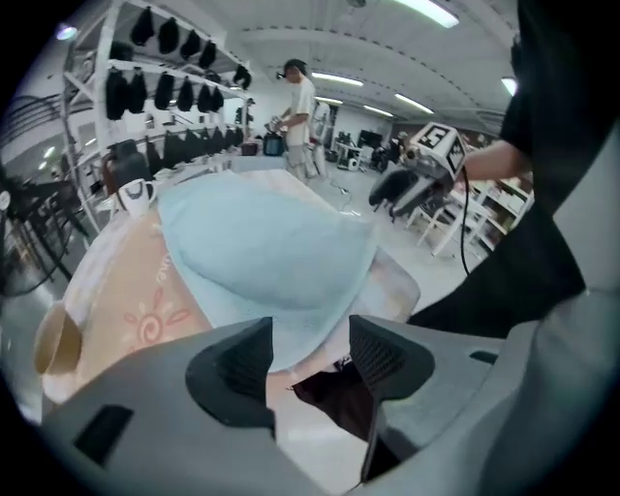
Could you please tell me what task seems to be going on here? A gripper seems to be handling or arranging cloth on a table.
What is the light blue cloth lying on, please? The table with the patterned cover
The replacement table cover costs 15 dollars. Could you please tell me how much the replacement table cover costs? 15 dollars
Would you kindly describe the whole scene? A wide-angle view from a gripper shows a table covered with a patterned cloth, with a light blue cloth spread over it. Behind it is a bright, workshop-like room with shelves holding rows of dark items. One person stands in the background, and another at the right is partly in view beside a hand-held device.
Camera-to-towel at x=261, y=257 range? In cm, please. 22.0 cm
